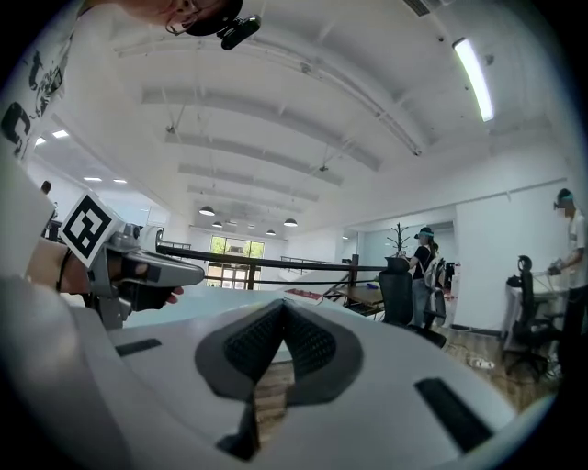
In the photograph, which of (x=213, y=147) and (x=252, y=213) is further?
(x=252, y=213)

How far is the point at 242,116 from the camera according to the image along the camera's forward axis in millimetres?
2172

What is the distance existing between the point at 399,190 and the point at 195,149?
5.064m

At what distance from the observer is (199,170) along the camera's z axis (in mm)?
3788

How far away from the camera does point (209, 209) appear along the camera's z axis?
4.015 metres

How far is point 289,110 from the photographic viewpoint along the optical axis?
1.976 metres

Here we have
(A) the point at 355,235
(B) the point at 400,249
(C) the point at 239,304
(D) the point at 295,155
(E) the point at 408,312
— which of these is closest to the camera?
(C) the point at 239,304

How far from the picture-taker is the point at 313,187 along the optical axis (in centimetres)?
457.3

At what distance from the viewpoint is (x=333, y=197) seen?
14.732 feet

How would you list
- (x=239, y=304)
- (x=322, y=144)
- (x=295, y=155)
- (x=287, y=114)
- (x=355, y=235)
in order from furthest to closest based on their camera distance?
1. (x=355, y=235)
2. (x=295, y=155)
3. (x=322, y=144)
4. (x=287, y=114)
5. (x=239, y=304)

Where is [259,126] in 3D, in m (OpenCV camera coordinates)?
(-0.606, -2.202, 2.436)

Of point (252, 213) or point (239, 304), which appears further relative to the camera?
point (252, 213)

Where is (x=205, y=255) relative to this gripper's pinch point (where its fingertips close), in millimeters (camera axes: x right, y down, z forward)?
(-754, 156, 1046)

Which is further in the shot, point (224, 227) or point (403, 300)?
point (224, 227)

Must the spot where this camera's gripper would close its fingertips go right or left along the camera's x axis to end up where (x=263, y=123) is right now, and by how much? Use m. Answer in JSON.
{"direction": "left", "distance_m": 0.510}

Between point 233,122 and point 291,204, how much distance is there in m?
3.807

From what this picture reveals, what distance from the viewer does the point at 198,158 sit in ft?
11.018

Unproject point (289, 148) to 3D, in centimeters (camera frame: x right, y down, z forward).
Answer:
(2.1, -201.8, 302.7)

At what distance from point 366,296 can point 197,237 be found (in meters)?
5.792

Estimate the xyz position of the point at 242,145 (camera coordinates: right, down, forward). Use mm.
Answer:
(-1167, -2178, 3050)

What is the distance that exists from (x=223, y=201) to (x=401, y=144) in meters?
6.011

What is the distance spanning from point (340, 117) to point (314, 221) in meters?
3.611

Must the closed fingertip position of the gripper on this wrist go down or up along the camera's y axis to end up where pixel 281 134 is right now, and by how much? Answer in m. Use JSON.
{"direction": "up", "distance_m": 2.165}

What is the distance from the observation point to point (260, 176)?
4283 millimetres

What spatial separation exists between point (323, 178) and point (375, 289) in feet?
10.411

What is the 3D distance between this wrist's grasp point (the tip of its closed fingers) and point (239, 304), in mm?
893

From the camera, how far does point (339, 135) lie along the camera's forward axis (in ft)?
7.749
